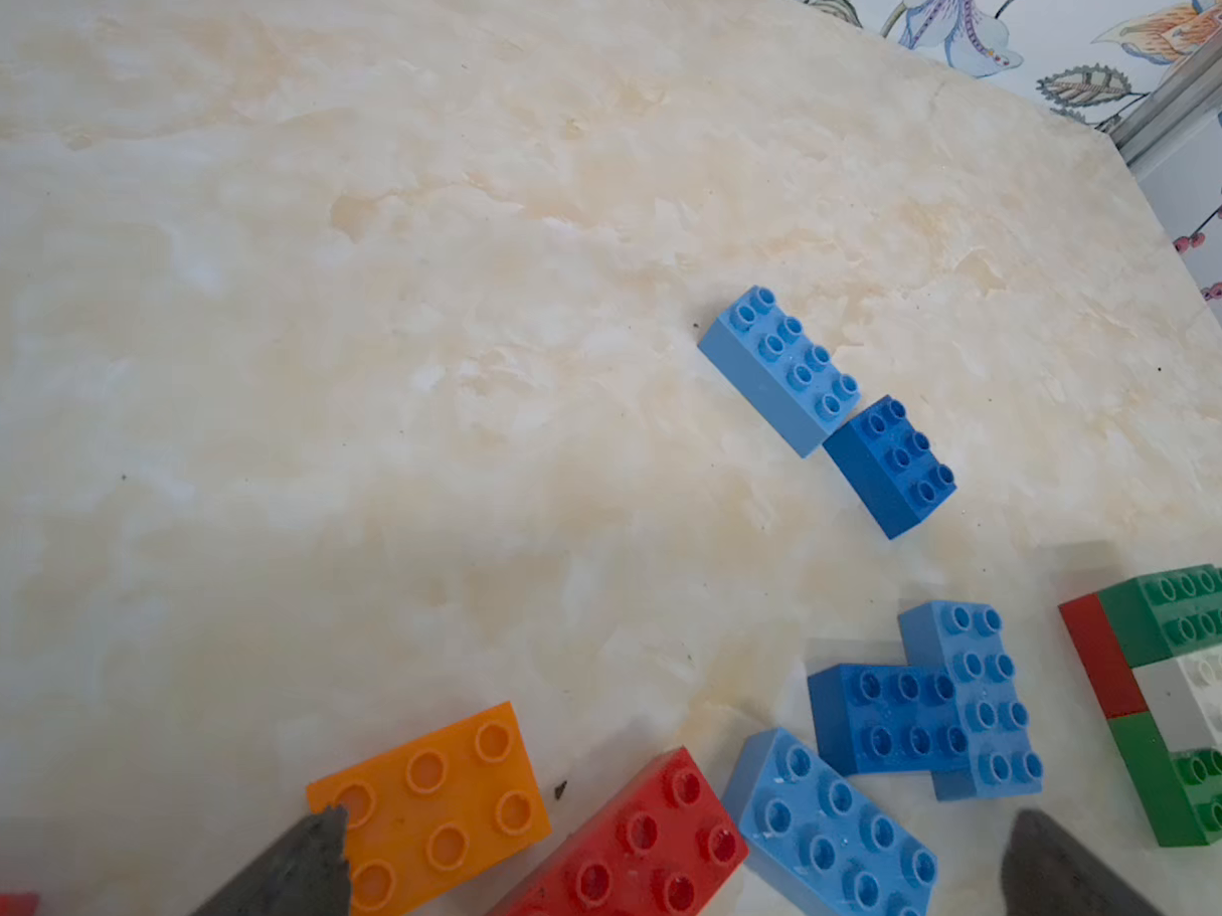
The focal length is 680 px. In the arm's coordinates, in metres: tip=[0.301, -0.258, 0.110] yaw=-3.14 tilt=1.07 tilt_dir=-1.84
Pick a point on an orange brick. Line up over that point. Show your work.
Orange brick: pixel (442, 801)
Spot straight below the gripper: (530, 874)
Error right in the image ~ -0.022 m
Error up in the image ~ 0.014 m
Image right, in the arm's axes = (cos(yaw), sin(yaw)) = (cos(-3.14), sin(-3.14)) = (-1.000, -0.002)
Image up, in the arm's axes = (-sin(yaw), cos(yaw)) = (0.002, -1.000)
Move = error right * image right + error up * image up = -0.022 * (-1.000, -0.002) + 0.014 * (0.002, -1.000) = (0.022, -0.014) m
New position = tip + move = (0.301, -0.258) + (0.022, -0.014) = (0.323, -0.272) m
Distance to move = sqrt(0.022**2 + (-0.014)**2) = 0.026 m
Lined up before the move (within 0.02 m)? 0.026 >= 0.02, so no
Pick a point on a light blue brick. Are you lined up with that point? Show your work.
Light blue brick: pixel (831, 848)
Spot straight below the gripper: (530, 874)
Error right in the image ~ 0.082 m
Error up in the image ~ 0.007 m
Image right, in the arm's axes = (cos(yaw), sin(yaw)) = (cos(-3.14), sin(-3.14)) = (-1.000, -0.002)
Image up, in the arm's axes = (-sin(yaw), cos(yaw)) = (0.002, -1.000)
Move = error right * image right + error up * image up = 0.082 * (-1.000, -0.002) + 0.007 * (0.002, -1.000) = (-0.082, -0.007) m
New position = tip + move = (0.301, -0.258) + (-0.082, -0.007) = (0.219, -0.265) m
Distance to move = sqrt((-0.082)**2 + (-0.007)**2) = 0.082 m
Lined up (within 0.02 m)? 0.082 >= 0.02, so no
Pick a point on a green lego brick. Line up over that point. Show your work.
Green lego brick: pixel (1173, 613)
Spot straight below the gripper: (530, 874)
Error right in the image ~ 0.250 m
Error up in the image ~ 0.089 m
Image right, in the arm's axes = (cos(yaw), sin(yaw)) = (cos(-3.14), sin(-3.14)) = (-1.000, -0.002)
Image up, in the arm's axes = (-sin(yaw), cos(yaw)) = (0.002, -1.000)
Move = error right * image right + error up * image up = 0.250 * (-1.000, -0.002) + 0.089 * (0.002, -1.000) = (-0.250, -0.089) m
New position = tip + move = (0.301, -0.258) + (-0.250, -0.089) = (0.051, -0.347) m
Distance to move = sqrt((-0.250)**2 + (-0.089)**2) = 0.265 m
Lined up before the move (within 0.02 m)? 0.265 >= 0.02, so no
